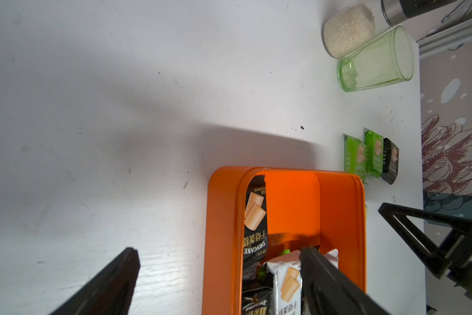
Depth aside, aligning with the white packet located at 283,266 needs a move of 6.5 cm right and 9.0 cm down.
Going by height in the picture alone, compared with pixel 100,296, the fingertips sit higher.
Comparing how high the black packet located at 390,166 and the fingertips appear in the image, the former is higher.
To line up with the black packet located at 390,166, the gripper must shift right.
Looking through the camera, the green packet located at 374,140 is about 33.3 cm away.
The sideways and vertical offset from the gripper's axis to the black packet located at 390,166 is 34.4 cm right and 9.4 cm down.
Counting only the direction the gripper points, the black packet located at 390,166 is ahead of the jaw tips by 24.5 cm.
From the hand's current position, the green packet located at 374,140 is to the right.
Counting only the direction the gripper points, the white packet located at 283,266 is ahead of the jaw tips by 5.1 cm.
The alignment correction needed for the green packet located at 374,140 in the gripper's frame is 29.2 cm right and 4.1 cm down.
